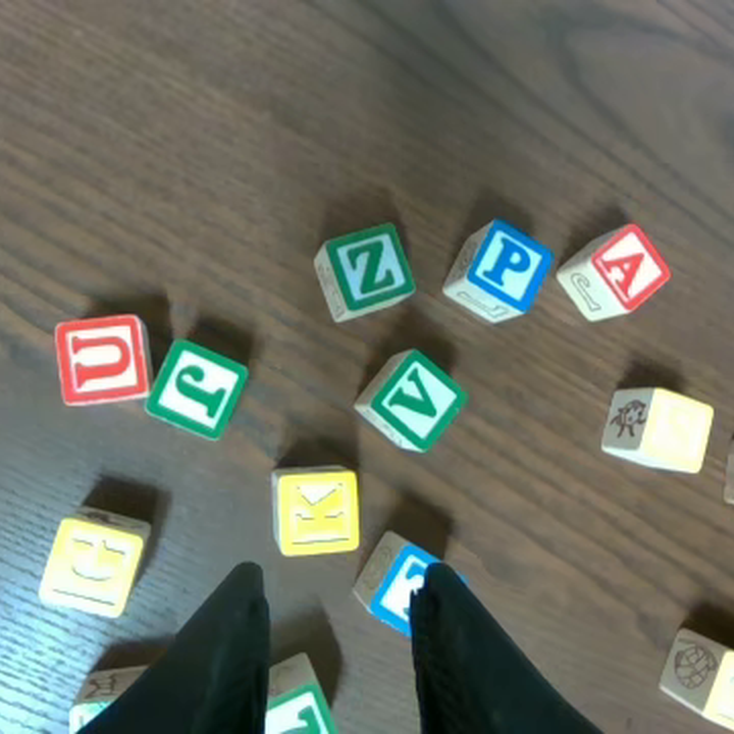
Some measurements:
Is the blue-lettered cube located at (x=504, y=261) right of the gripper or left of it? Right.
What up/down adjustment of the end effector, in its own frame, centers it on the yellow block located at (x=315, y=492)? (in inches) Down 3 inches.
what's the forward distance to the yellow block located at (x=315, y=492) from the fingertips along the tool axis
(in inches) Approximately 5 inches.
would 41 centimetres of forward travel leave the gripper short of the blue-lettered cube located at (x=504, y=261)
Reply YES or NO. NO
